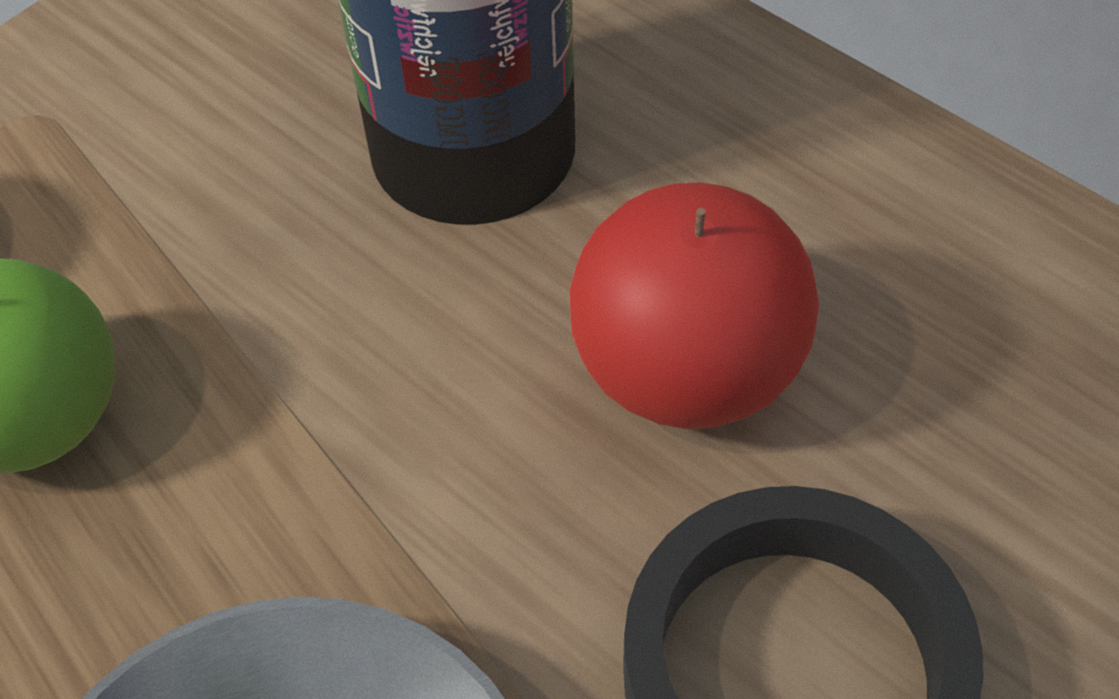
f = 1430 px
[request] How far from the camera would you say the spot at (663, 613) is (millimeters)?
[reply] 395 mm
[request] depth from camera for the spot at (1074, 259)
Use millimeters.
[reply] 490 mm
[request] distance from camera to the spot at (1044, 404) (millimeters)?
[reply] 458 mm
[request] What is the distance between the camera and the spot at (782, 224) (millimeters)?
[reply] 426 mm
